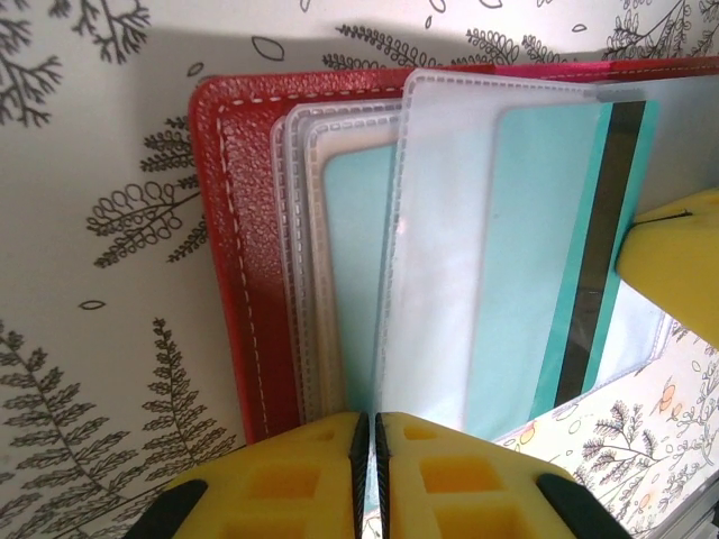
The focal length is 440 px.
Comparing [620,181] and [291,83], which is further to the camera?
[620,181]

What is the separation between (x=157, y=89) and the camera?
64mm

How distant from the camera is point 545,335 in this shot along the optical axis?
11.5cm

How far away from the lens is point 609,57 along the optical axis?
0.359 feet

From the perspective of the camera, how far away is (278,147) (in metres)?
0.067

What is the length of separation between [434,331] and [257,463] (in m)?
0.043

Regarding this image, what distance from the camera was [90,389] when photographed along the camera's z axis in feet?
0.235

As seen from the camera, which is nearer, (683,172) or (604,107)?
(604,107)

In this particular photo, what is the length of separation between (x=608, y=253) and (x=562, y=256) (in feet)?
0.069

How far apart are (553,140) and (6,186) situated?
0.315ft

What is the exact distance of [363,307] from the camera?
0.268ft

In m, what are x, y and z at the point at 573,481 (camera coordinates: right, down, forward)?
(0.030, 0.030, 0.061)

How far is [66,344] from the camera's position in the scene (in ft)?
0.223

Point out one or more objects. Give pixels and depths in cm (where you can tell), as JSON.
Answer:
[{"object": "clear sleeve", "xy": [444, 225]}, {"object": "wallet", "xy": [230, 225], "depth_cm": 6.7}, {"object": "teal card", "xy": [528, 258], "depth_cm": 10.1}]

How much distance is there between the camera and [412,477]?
0.207 ft

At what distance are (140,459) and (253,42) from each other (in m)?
0.075

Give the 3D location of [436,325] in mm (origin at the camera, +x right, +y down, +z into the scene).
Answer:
(15, 11, 92)

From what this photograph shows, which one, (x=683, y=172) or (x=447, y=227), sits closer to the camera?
(x=447, y=227)
